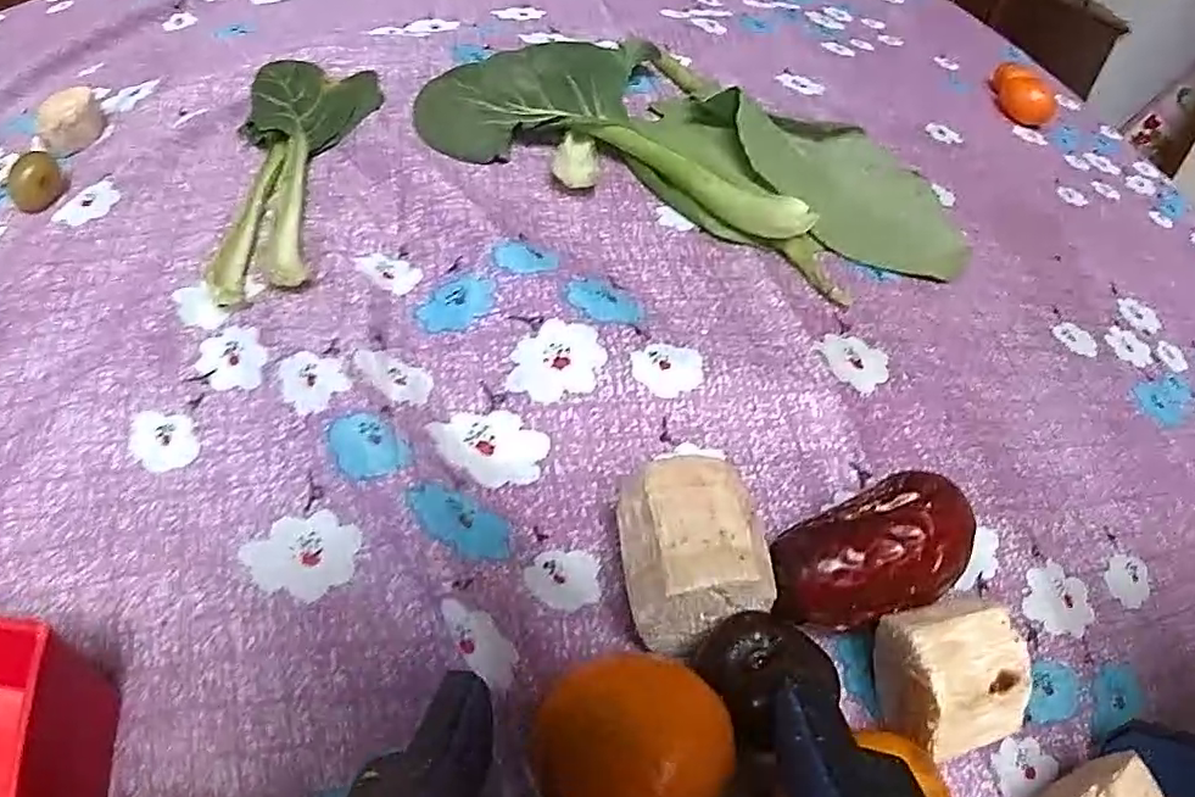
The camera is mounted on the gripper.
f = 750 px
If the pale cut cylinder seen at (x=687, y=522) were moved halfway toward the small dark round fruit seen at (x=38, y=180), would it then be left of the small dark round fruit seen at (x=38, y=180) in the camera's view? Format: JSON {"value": "no"}
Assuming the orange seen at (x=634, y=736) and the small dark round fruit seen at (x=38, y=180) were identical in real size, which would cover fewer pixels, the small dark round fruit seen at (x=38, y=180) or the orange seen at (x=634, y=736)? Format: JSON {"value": "the small dark round fruit"}
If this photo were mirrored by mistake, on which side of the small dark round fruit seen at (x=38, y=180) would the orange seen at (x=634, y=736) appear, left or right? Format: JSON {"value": "left"}
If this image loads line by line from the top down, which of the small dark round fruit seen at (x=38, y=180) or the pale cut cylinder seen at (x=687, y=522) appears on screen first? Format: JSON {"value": "the small dark round fruit"}
